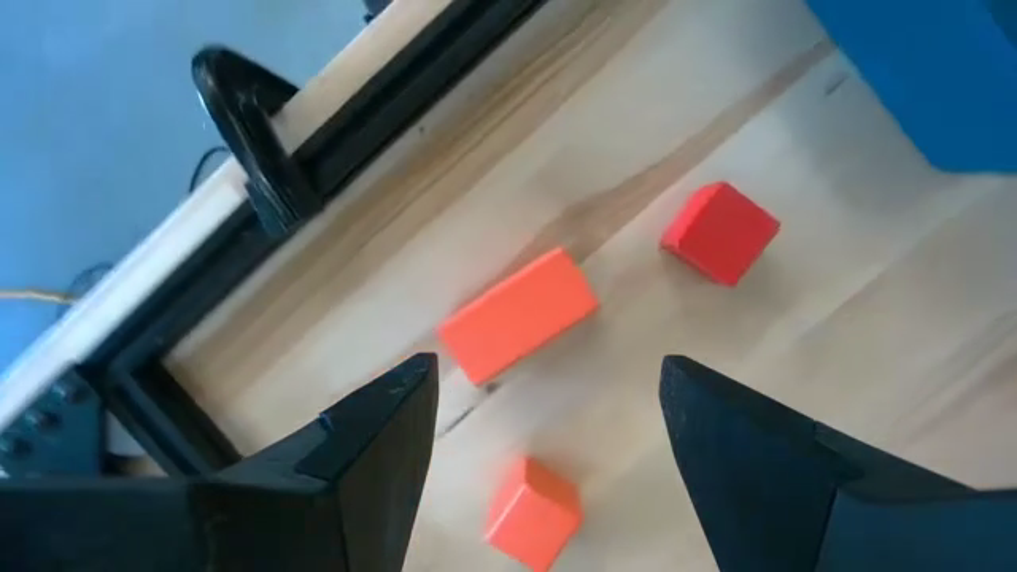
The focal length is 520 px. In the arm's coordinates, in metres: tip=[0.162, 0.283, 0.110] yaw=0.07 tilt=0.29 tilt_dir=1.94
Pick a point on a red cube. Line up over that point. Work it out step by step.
Red cube: at (720, 232)
Going straight down, the gripper lands at: (559, 324)
Error right in the picture ≈ 0.061 m
Error up in the picture ≈ 0.035 m
Picture right, in the arm's axes = (cos(yaw), sin(yaw)) = (cos(0.07), sin(0.07)) = (0.998, 0.070)
Picture up, in the arm's axes = (-sin(yaw), cos(yaw)) = (-0.070, 0.998)
Move = error right · picture right + error up · picture up = 0.061 · (0.998, 0.070) + 0.035 · (-0.070, 0.998) = (0.058, 0.039) m
Target = tip + move = (0.162, 0.283) + (0.058, 0.039) = (0.220, 0.322) m
Length of the move = √(0.058² + 0.039²) = 0.070 m
Lined up before the move (within 0.02 m)? 0.070 ≥ 0.02, so no
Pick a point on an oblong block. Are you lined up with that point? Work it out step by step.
Oblong block: at (515, 313)
Going straight down, the gripper lands at: (559, 324)
Error right in the picture ≈ -0.017 m
Error up in the picture ≈ 0.004 m
Picture right, in the arm's axes = (cos(yaw), sin(yaw)) = (cos(0.07), sin(0.07)) = (0.998, 0.070)
Picture up, in the arm's axes = (-sin(yaw), cos(yaw)) = (-0.070, 0.998)
Move = error right · picture right + error up · picture up = -0.017 · (0.998, 0.070) + 0.004 · (-0.070, 0.998) = (-0.017, 0.003) m
Target = tip + move = (0.162, 0.283) + (-0.017, 0.003) = (0.145, 0.286) m
Length of the move = √((-0.017)² + 0.003²) = 0.017 m
Lined up (within 0.02 m)? 0.017 < 0.02, so yes
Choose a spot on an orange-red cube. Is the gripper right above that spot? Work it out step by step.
Orange-red cube: at (533, 507)
Going straight down, the gripper lands at: (559, 324)
Error right in the picture ≈ -0.010 m
Error up in the picture ≈ -0.075 m
Picture right, in the arm's axes = (cos(yaw), sin(yaw)) = (cos(0.07), sin(0.07)) = (0.998, 0.070)
Picture up, in the arm's axes = (-sin(yaw), cos(yaw)) = (-0.070, 0.998)
Move = error right · picture right + error up · picture up = -0.010 · (0.998, 0.070) + (-0.075) · (-0.070, 0.998) = (-0.005, -0.076) m
Target = tip + move = (0.162, 0.283) + (-0.005, -0.076) = (0.157, 0.207) m
Length of the move = √((-0.005)² + (-0.076)²) = 0.076 m
Lined up (within 0.02 m)? 0.076 ≥ 0.02, so no
